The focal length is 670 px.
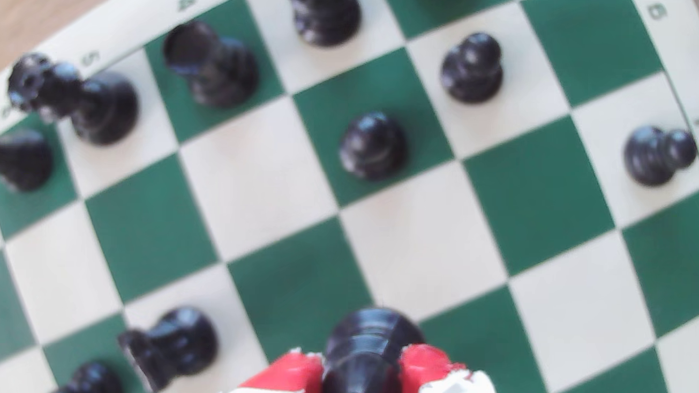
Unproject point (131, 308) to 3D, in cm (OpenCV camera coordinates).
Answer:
(-6.8, 3.4, 19.6)

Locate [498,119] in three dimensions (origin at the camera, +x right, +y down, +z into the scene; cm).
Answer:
(4.3, -2.3, 18.7)

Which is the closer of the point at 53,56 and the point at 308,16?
the point at 308,16

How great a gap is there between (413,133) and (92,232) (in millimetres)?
105

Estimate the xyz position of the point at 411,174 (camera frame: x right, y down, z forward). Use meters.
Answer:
(0.018, -0.006, 0.189)

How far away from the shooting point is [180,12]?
19.8 cm

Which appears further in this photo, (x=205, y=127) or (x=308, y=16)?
(x=205, y=127)

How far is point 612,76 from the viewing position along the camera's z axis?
0.184 m

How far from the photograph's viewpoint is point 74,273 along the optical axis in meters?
0.198

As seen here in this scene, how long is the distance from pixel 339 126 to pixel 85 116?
0.249 feet

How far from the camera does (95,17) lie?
0.659 feet

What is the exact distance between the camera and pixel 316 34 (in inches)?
7.34

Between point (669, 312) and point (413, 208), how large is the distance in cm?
8.7

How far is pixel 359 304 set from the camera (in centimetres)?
18.9

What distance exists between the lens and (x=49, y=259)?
0.199 m

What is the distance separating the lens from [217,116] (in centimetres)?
19.5

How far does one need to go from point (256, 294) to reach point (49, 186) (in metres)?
0.080

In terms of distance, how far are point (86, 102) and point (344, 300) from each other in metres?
0.094

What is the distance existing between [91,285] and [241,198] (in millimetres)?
58

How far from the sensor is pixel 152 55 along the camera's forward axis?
0.198 metres
